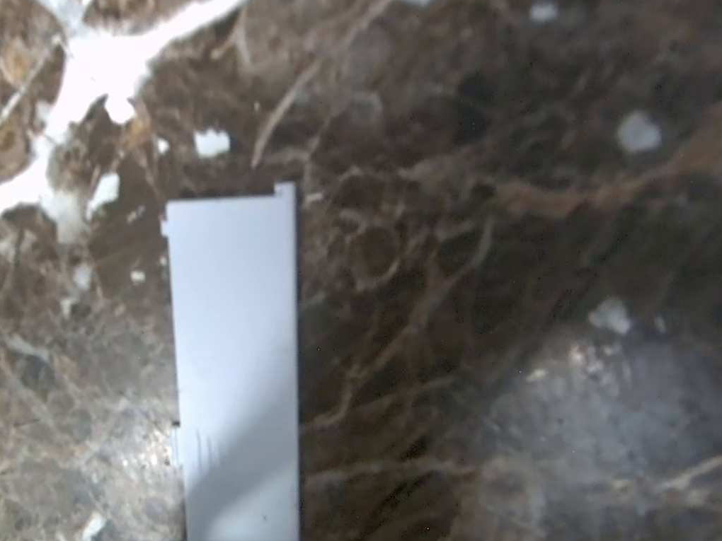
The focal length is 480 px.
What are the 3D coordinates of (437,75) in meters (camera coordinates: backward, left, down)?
(-0.086, -0.011, -0.029)

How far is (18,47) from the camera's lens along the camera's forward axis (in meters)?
0.08

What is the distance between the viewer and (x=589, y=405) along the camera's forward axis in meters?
0.09

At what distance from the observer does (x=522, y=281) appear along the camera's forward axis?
90mm

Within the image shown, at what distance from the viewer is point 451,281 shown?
9.0 centimetres

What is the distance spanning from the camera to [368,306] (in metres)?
0.09

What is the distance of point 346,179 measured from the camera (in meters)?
0.09

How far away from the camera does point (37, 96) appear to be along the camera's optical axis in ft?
0.28

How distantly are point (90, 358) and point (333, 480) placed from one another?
5.7 cm

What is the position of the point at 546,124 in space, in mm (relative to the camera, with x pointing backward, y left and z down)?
(-87, -27, -21)

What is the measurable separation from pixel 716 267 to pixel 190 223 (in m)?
0.09

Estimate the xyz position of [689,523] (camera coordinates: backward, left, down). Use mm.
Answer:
(-95, -54, 41)

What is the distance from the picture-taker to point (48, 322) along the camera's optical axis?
3.57 inches

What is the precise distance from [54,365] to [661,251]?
0.11 meters

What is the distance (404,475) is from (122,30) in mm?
95

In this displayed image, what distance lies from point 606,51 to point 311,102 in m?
0.04

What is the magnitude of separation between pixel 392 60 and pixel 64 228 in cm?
6.9

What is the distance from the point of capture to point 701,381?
0.303 ft
